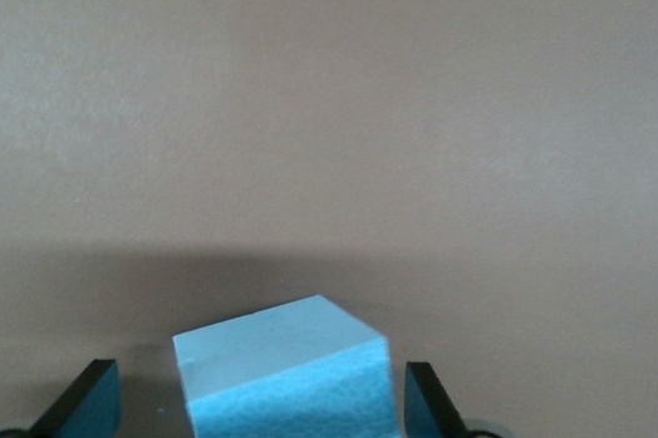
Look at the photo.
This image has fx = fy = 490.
Question: Estimate how far from the lens the blue block at (x=290, y=383) is. Give it in millimetres. A rough figure will do. Reply in plain English.
Answer: Relative to the camera, the blue block at (x=290, y=383) sits at a depth of 129 millimetres.

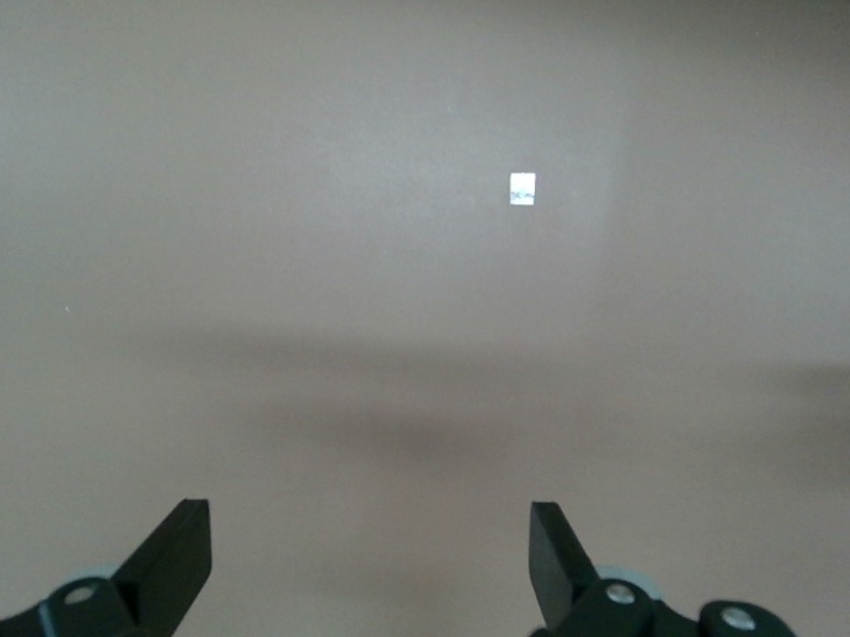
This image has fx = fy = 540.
Question: Estimate how far from the lens the small white tag at (x=523, y=189) is. Give it in millimetres. A rough figure will do. Reply in plain English.
Answer: Relative to the camera, the small white tag at (x=523, y=189) sits at a depth of 531 millimetres.

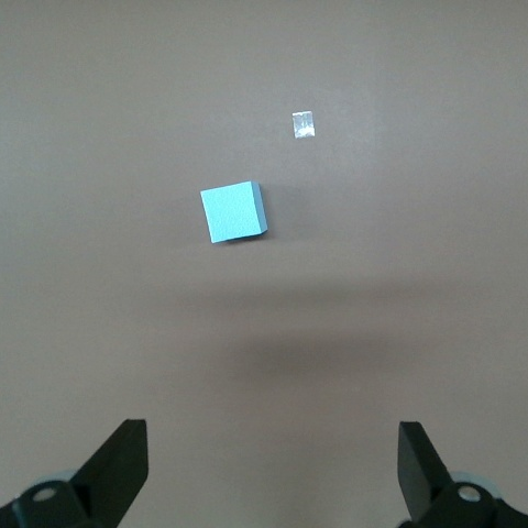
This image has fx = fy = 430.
Question: Estimate how far from the lens the small tape scrap at (x=303, y=124) is. Give it in millimetres. A rough figure will do. Reply in plain English.
Answer: Relative to the camera, the small tape scrap at (x=303, y=124) sits at a depth of 513 millimetres.

